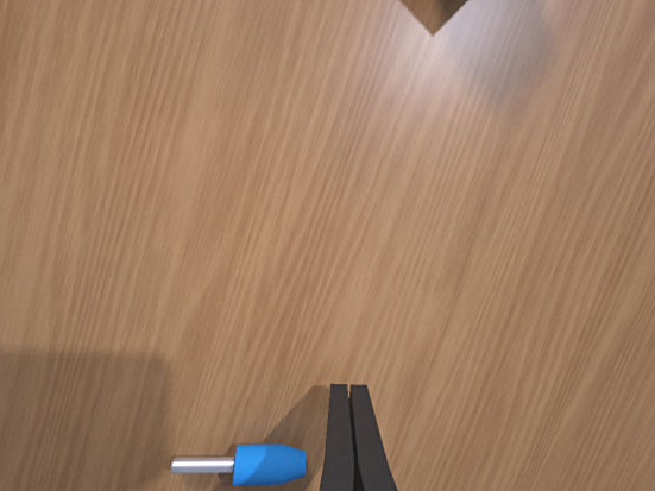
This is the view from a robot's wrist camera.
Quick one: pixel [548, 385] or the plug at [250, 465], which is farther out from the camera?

pixel [548, 385]

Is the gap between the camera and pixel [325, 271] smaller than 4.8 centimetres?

no

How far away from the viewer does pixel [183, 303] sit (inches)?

approximately 4 inches

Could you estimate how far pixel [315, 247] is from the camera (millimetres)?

approximately 97 millimetres

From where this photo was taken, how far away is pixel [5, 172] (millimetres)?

approximately 82 millimetres

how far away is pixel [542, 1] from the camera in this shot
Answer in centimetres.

approximately 10 centimetres

